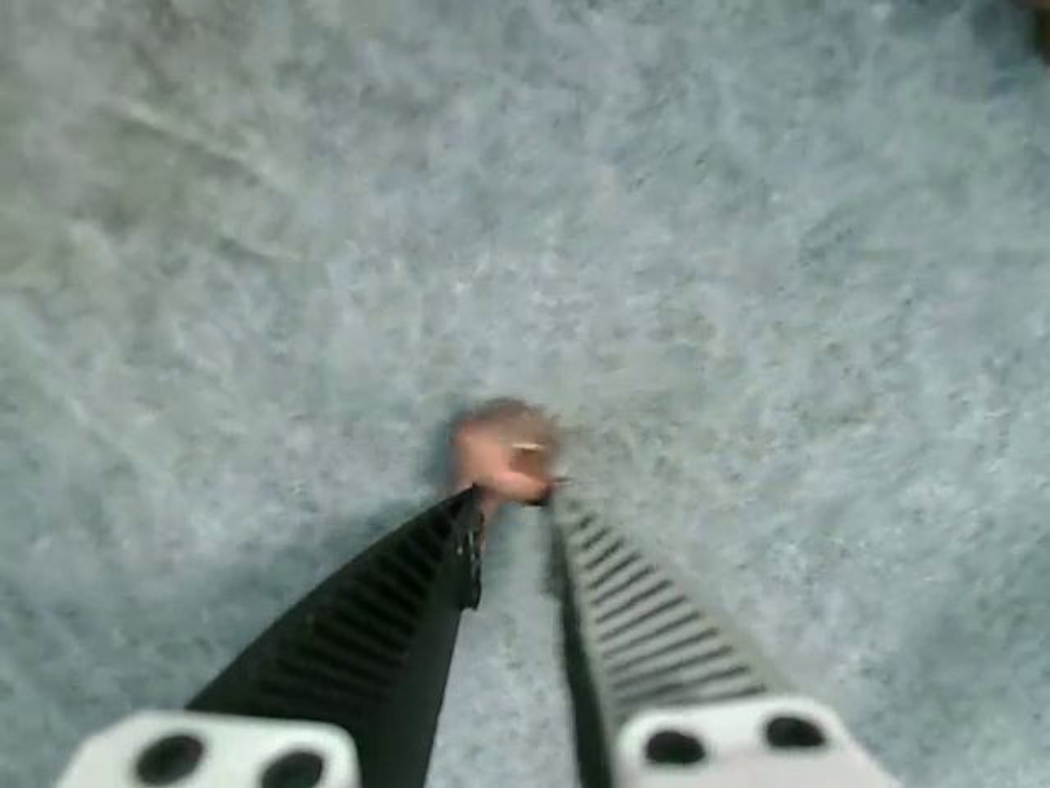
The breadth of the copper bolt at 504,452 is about 0.7 in.
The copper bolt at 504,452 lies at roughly 4.7 in from the camera.
